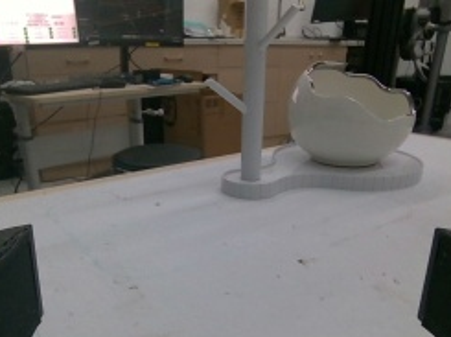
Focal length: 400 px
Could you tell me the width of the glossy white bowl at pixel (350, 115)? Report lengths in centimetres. That'd be about 12.5 centimetres.
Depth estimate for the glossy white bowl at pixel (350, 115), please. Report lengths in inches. Approximately 15.6 inches.
